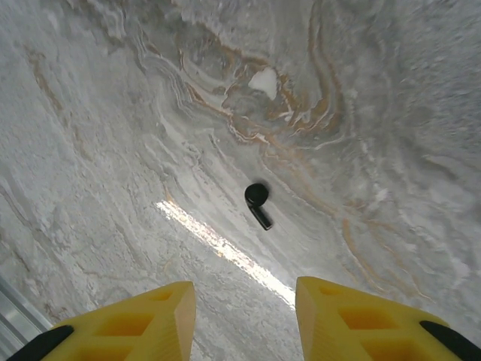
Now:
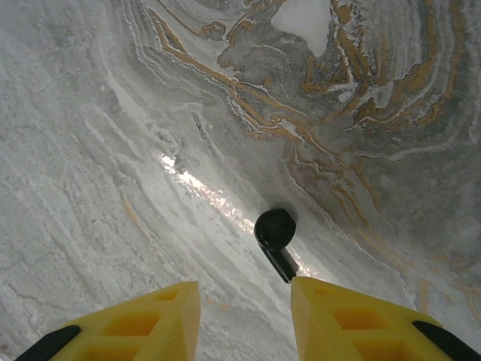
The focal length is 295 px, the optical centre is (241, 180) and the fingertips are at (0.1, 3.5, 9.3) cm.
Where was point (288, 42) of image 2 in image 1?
[257, 94]
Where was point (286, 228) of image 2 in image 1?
[261, 192]
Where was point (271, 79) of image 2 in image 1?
[250, 112]
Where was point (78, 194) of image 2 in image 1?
[136, 190]
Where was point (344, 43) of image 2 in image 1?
[284, 92]
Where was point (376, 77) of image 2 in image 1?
[302, 107]
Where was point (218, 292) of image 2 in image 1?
[225, 247]
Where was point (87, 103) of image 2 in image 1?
[147, 133]
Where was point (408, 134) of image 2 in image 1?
[322, 135]
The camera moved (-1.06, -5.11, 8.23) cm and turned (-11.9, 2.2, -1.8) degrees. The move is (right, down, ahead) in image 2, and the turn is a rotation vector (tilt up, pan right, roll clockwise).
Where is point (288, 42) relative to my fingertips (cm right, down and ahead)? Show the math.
Same point in image 1: (257, 94)
Lens distortion: small
Corrected for the turn = (257, 94) rotated by (11.9, -2.2, 1.8) degrees = (250, 23)
Parallax in x = 250 - 288 = -38 px
Pixels from centre = 250 - 241 = 9 px
Depth = (focal length * move right - pixels from centre * move ahead) / parallax = (295 * (-1.06) - 9 * 8.23) / (-38) = (-312.7 - 74.07) / (-38) = -386.77 / (-38) = 10.2 cm
Right of the camera = (x - centre x) * depth / focal length = (288 - 241) * 10.2 / 295 = 1.6 cm
Down from the camera = (y - centre y) * depth / focal length = (42 - 180) * 10.2 / 295 = -4.8 cm
From the fingertips = (right, down, depth) - fingertips = (1.6, -4.8, 10.2) - (0.1, 3.5, 9.3) = (1.5, -8.3, 0.9) cm
Between the fingers? no
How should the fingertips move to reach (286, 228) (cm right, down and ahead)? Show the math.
Same point in image 1: (261, 192)
Lens distortion: small
Corrected for the turn = (261, 192) rotated by (11.9, -2.2, 1.8) degrees = (250, 131)
Parallax in y = 131 - 228 = -97 px
Pixels from centre = 131 - 180 = -49 px
Depth = (focal length * move down - pixels from centre * move ahead) / parallax = (295 * (-5.11) - (-49) * 8.23) / (-97) = (-1507.45 - (-403.27)) / (-97) = -1104.18 / (-97) = 11.4 cm
Right of the camera = (x - centre x) * depth / focal length = (286 - 241) * 11.4 / 295 = 1.7 cm
Down from the camera = (y - centre y) * depth / focal length = (228 - 180) * 11.4 / 295 = 1.9 cm
From the fingertips = (right, down, depth) - fingertips = (1.7, 1.9, 11.4) - (0.1, 3.5, 9.3) = (1.6, -1.6, 2.1) cm
Between the fingers? no
